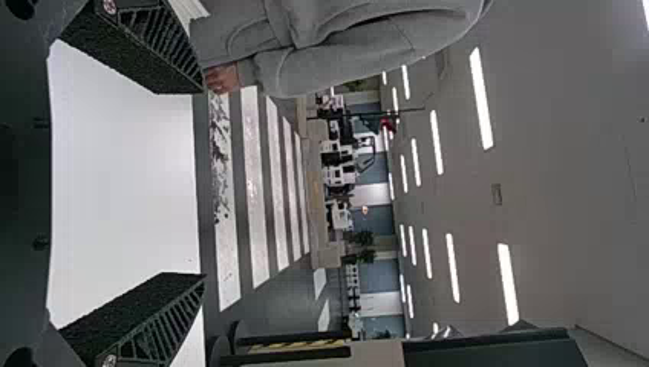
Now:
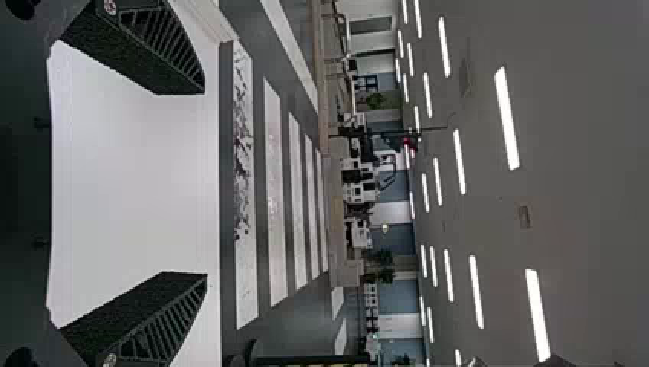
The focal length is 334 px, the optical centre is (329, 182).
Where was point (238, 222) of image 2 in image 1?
[217, 206]
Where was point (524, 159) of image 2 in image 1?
[497, 139]
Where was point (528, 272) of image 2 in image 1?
[500, 247]
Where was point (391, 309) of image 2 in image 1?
[372, 288]
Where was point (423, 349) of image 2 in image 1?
[403, 324]
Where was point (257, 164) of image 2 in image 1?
[235, 147]
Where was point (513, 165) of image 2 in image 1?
[487, 145]
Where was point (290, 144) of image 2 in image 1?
[268, 127]
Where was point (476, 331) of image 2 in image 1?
[453, 305]
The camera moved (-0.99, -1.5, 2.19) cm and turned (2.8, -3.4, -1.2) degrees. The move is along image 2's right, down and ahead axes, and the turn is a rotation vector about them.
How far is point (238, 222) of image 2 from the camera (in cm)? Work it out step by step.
Same point in image 1: (217, 206)
Lens distortion: small
Without the rotation = (217, 206) rotated by (-2.8, 3.4, 1.2) degrees = (238, 220)
Shift in y = 220 - 222 = -2 px, too small to triangulate
Depth ~ 247.2 cm
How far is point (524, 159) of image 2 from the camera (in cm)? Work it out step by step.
Same point in image 1: (497, 139)
Lens distortion: small
Without the rotation = (497, 139) rotated by (-2.8, 3.4, 1.2) degrees = (522, 158)
Shift in x = 522 - 524 = -2 px, too small to triangulate
Depth ~ 369.0 cm
